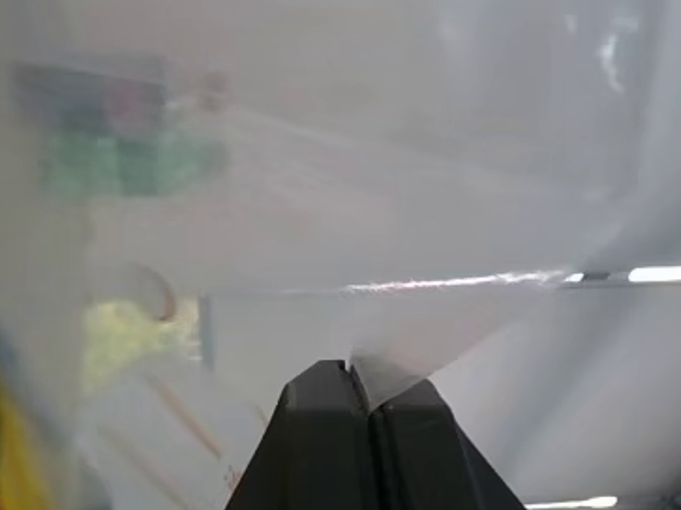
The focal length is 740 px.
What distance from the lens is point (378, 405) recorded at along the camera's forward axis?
0.258ft

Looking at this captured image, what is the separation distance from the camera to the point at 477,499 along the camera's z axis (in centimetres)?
6.6

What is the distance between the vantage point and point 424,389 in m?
0.082

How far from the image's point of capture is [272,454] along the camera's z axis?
2.91 inches

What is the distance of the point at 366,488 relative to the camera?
2.68 inches
